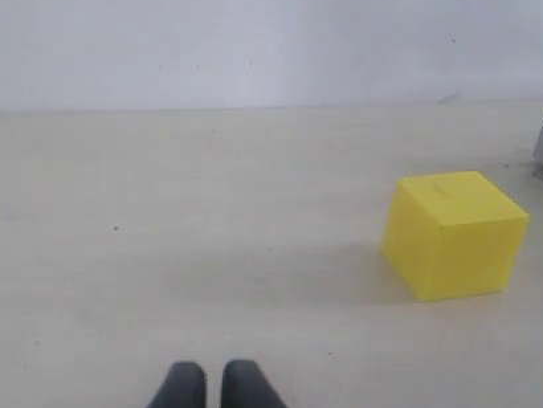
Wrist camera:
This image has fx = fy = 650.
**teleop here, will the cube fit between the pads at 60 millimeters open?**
no

